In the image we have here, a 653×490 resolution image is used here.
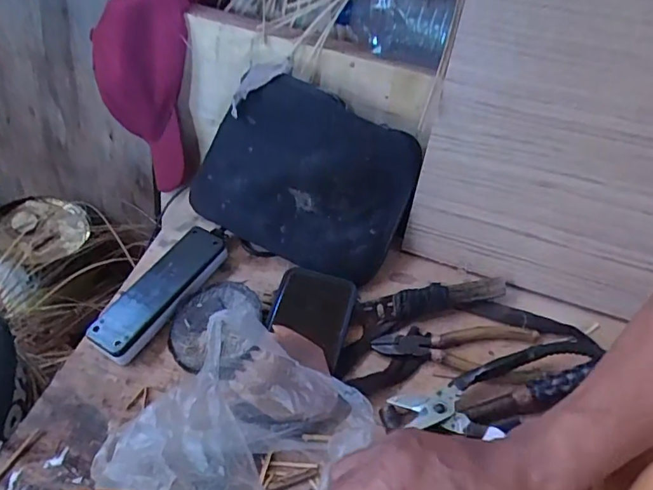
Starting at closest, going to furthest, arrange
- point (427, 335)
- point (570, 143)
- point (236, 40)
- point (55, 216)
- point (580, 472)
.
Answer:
point (580, 472), point (570, 143), point (427, 335), point (236, 40), point (55, 216)

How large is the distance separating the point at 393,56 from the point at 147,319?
381mm

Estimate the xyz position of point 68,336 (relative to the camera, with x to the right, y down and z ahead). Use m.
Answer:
(-0.443, 0.158, 0.871)

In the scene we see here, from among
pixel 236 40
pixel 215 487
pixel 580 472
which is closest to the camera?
pixel 580 472

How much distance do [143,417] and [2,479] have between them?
0.150m

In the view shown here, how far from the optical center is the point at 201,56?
0.614m

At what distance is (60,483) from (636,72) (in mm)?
613

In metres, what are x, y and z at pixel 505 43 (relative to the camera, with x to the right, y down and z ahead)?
(0.165, -0.187, 0.470)

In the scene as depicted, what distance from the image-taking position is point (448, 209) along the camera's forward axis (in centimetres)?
55.4

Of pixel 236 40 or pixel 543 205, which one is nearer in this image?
pixel 543 205

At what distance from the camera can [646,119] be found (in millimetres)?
454

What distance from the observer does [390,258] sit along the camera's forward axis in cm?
59.2

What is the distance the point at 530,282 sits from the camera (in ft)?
1.827

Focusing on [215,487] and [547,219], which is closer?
[215,487]

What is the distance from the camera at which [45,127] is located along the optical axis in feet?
2.905

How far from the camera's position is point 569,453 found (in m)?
0.267

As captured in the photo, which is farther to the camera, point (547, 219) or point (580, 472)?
point (547, 219)

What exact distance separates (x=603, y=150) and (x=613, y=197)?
1.86 inches

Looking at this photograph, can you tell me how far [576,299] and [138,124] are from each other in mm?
574

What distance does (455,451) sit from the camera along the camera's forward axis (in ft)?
0.912

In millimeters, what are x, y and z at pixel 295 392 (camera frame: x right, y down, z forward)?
(-28, 133, 458)

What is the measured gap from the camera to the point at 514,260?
0.553 metres

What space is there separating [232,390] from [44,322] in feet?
1.797
